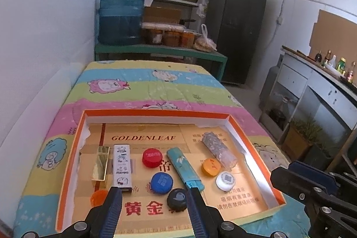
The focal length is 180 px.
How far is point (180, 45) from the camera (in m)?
1.002
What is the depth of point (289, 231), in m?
0.199
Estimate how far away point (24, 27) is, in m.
0.174
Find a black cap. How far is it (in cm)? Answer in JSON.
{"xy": [177, 199], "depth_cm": 22.0}
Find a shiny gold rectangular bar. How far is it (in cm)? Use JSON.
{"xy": [100, 162], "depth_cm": 24.1}
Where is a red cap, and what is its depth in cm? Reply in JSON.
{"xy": [152, 157], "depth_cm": 26.5}
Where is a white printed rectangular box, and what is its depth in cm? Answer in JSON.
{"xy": [122, 168], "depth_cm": 24.5}
